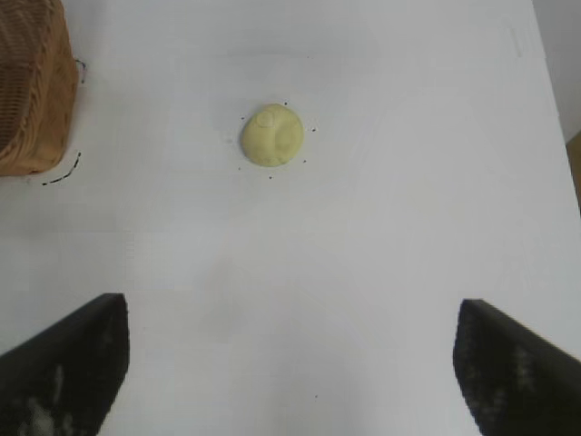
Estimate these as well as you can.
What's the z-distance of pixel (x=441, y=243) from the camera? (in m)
0.436 m.
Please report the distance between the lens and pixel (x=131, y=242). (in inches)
17.7 in.
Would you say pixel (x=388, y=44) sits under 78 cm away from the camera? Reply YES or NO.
YES.
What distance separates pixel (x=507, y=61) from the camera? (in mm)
505 mm.
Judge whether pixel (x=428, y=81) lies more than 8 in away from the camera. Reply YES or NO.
YES.
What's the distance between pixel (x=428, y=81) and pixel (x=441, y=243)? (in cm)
18.1 cm.
